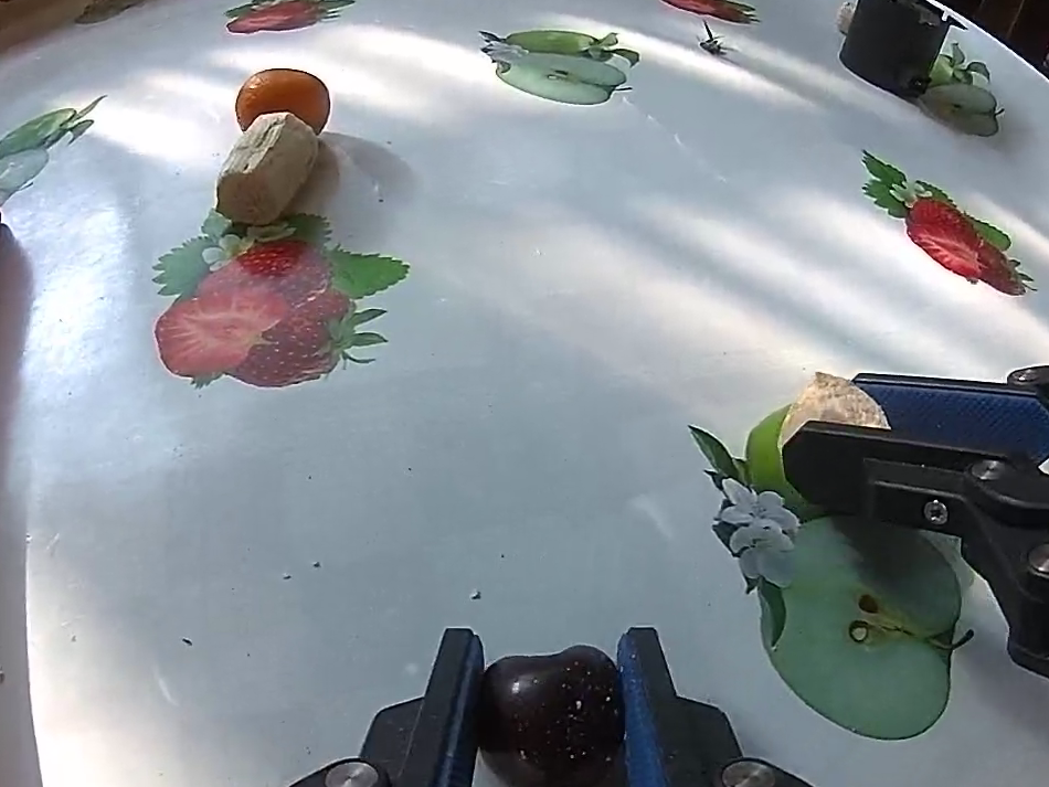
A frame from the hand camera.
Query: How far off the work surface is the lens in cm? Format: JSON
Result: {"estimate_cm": 13.2}
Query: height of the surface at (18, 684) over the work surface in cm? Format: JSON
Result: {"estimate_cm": 0.0}
